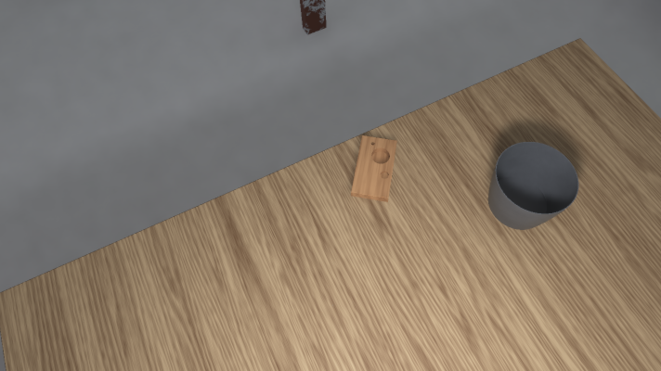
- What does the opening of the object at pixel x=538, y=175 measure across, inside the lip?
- 11.8 cm.
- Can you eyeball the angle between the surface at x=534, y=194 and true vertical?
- 90°.
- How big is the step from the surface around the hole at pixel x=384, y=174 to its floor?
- 0.6 cm.
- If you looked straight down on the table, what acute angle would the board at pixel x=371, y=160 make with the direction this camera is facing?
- 14°.
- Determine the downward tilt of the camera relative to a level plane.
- 64°.
